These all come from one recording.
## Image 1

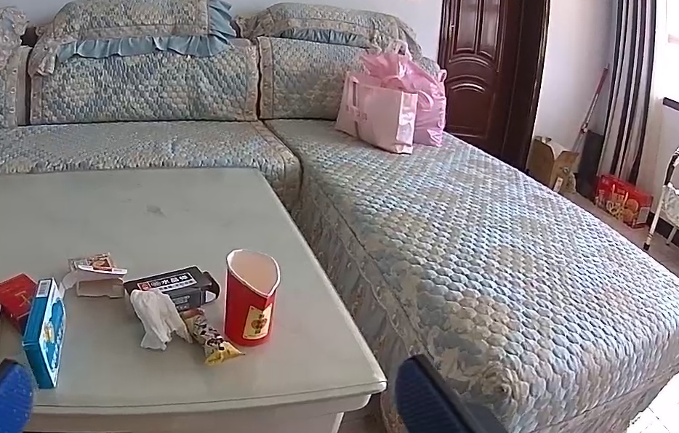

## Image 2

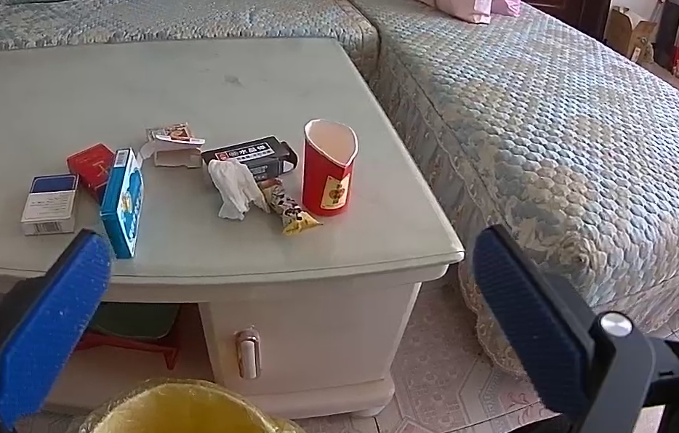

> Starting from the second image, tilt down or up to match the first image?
up
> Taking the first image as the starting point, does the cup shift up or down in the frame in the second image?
up
